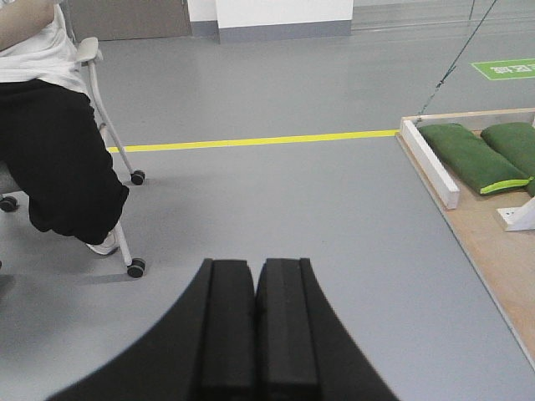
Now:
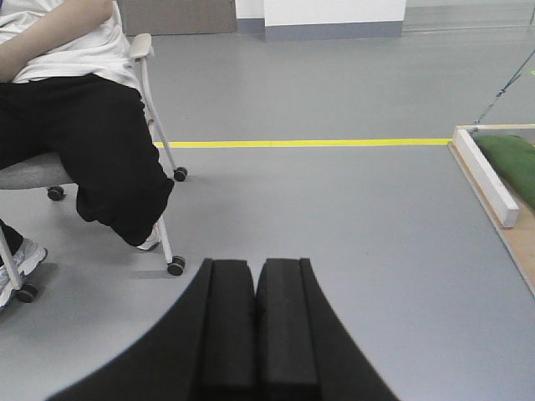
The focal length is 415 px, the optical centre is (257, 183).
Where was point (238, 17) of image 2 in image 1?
[191, 19]
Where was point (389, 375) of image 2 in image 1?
hidden
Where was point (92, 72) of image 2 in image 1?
[36, 77]
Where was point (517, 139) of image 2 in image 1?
[457, 127]
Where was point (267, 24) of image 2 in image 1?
[220, 26]
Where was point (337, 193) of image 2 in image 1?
[293, 187]
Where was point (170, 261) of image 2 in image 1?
[129, 263]
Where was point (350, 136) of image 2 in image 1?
[304, 132]
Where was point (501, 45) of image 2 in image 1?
[442, 40]
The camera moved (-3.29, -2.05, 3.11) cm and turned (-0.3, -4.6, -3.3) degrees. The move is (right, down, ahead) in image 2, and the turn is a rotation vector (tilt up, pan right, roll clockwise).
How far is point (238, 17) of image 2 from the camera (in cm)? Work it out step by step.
In image 1: (191, 19)
Lens distortion: small
Corrected for the turn = (191, 19) rotated by (0.3, 4.6, 3.3) degrees = (234, 15)
Parallax in x = 234 - 238 = -4 px, too small to triangulate
Depth by eye ~ 328.6 cm
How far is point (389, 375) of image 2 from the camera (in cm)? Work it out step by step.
In image 1: hidden, so can't triangulate
Depth by eye ~ 100.8 cm
